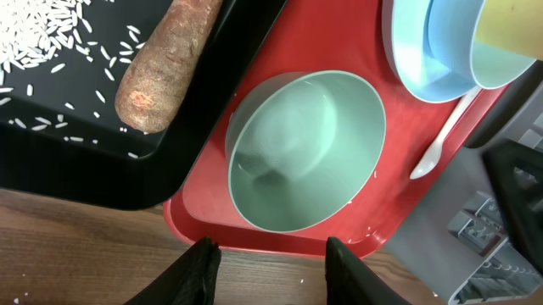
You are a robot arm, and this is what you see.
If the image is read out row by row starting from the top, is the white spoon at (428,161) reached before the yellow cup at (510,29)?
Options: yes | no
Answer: no
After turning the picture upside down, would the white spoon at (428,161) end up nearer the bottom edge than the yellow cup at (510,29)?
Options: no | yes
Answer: no
